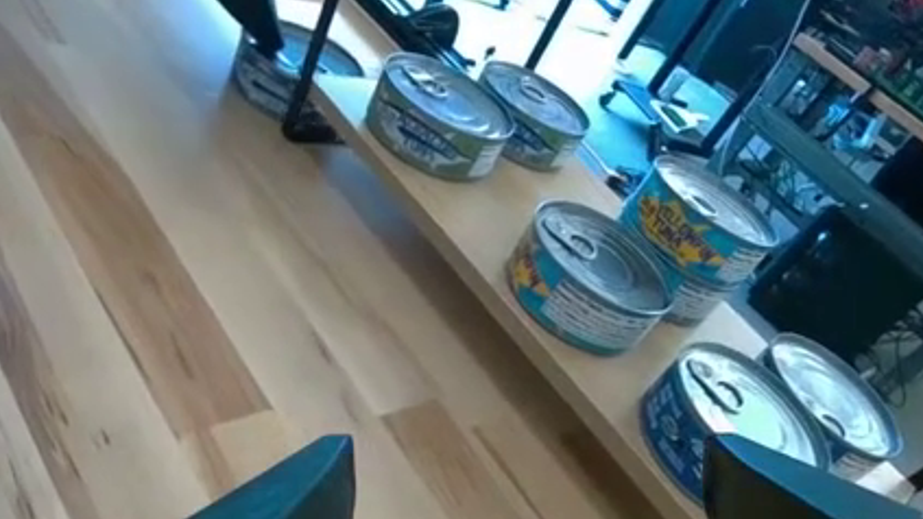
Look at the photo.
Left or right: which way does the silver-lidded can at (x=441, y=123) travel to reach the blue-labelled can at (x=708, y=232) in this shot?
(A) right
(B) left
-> (A) right
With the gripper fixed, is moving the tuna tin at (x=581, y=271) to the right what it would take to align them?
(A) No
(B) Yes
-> (A) No
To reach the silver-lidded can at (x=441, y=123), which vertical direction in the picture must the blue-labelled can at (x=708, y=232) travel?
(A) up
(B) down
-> (A) up
